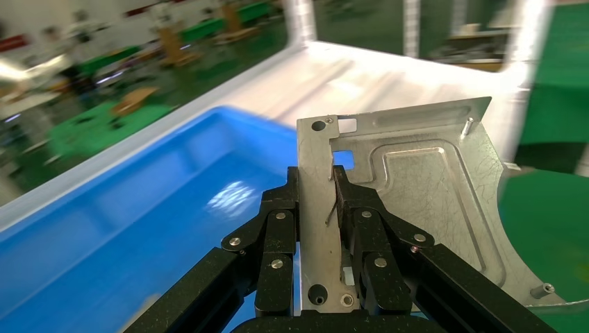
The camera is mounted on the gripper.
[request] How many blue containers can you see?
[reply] There is one blue container.
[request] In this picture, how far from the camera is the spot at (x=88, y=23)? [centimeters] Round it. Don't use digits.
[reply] Three hundred eighteen centimetres.
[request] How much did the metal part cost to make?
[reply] I can't tell what the metal part cost to make from a photo.
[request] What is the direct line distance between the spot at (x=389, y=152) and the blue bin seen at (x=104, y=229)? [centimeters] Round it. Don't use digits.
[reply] Thirty-two centimetres.
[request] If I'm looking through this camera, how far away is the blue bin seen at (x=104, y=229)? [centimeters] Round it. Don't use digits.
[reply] Thirty-three centimetres.
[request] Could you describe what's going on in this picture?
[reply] A black gripper is pinching the edge of a thin, silvery metal part with a raised panel and several holes. Behind it are a bright blue container and a white frame or tray. The blurry background looks like a workshop with green surfaces.
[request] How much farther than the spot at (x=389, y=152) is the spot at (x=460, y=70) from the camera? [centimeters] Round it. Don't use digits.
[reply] Thirty-eight centimetres.
